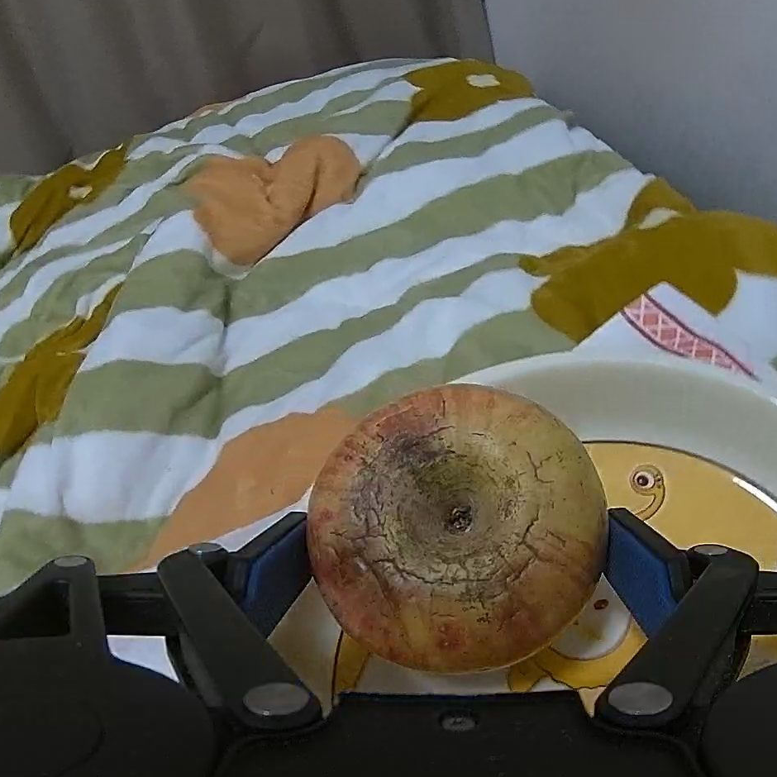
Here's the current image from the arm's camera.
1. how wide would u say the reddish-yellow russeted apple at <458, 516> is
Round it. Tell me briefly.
Just about 7 cm.
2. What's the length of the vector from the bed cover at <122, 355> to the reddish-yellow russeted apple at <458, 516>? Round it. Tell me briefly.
About 47 cm apart.
